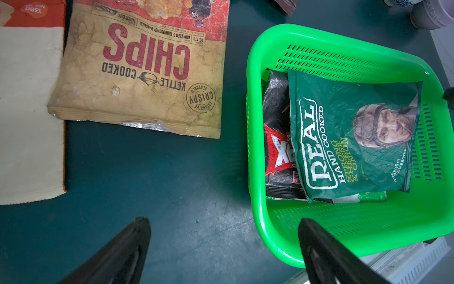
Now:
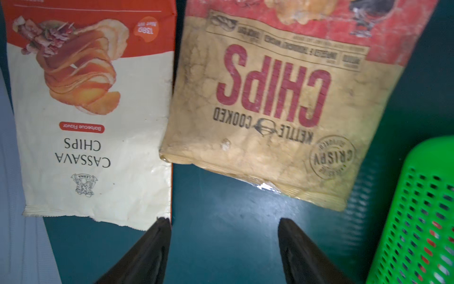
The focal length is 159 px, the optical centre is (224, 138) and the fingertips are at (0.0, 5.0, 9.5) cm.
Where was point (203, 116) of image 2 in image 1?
[92, 69]
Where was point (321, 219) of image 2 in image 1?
[209, 150]
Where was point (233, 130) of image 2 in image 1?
[120, 79]
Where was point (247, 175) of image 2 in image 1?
[139, 118]
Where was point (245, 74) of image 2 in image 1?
[127, 43]
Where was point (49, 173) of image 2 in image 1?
out of view
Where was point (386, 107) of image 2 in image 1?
[223, 65]
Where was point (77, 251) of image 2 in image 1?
out of view
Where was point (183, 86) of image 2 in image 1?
[72, 48]
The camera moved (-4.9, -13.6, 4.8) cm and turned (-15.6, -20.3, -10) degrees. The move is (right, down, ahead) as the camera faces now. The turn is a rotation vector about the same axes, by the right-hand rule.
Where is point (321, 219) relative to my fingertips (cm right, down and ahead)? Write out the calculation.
In image 1: (209, 150)
Lens distortion: small
Corrected for the turn = (209, 150) rotated by (15.6, 20.3, 10) degrees = (269, 108)
Disparity in y = 108 - 219 = -111 px
Pixels from centre = 108 - 138 = -30 px
Depth = (focal length × move down - pixels from centre × move ahead) / disparity = (159 × (-13.6) - (-30) × 4.8) / (-111) = (-2162.4 - (-144)) / (-111) = -2018.4 / (-111) = 18.2 cm
Right of the camera ≈ 11.1 cm
Down from the camera ≈ 8.8 cm
Offset = (right, down, depth) - fingertips = (11.1, 8.8, 18.2) - (0.0, 5.0, 9.5) = (11.1, 3.8, 8.7) cm
Between the fingers? no
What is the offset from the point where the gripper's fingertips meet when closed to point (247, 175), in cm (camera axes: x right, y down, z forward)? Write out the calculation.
In image 1: (139, 118)
Lens distortion: small
Corrected for the turn = (139, 118) rotated by (15.6, 20.3, 10) degrees = (206, 66)
Disparity in y = 66 - 175 = -109 px
Pixels from centre = 66 - 138 = -72 px
Depth = (focal length × move down - pixels from centre × move ahead) / disparity = (159 × (-13.6) - (-72) × 4.8) / (-109) = (-2162.4 - (-345.6)) / (-109) = -1816.8 / (-109) = 16.7 cm
Right of the camera ≈ 2.3 cm
Down from the camera ≈ 3.6 cm
Offset = (right, down, depth) - fingertips = (2.3, 3.6, 16.7) - (0.0, 5.0, 9.5) = (2.3, -1.4, 7.2) cm
Between the fingers? no
